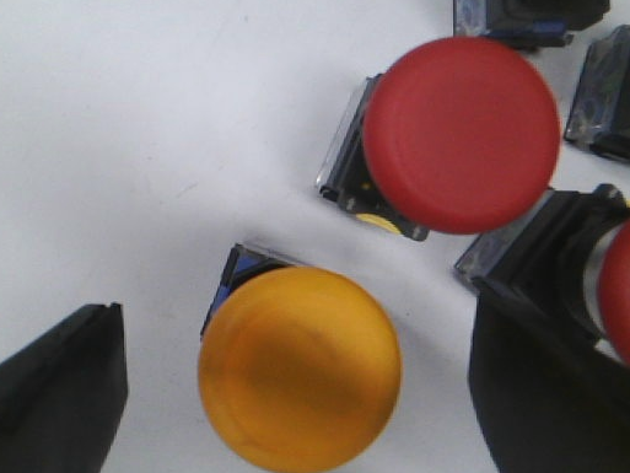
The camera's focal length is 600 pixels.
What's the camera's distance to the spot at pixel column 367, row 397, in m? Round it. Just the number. 0.12
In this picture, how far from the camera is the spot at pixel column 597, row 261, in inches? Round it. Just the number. 5
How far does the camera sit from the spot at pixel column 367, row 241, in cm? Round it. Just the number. 19
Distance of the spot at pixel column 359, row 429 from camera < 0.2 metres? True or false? true
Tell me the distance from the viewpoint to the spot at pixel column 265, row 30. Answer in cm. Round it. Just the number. 18
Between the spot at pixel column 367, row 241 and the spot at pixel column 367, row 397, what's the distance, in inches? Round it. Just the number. 3
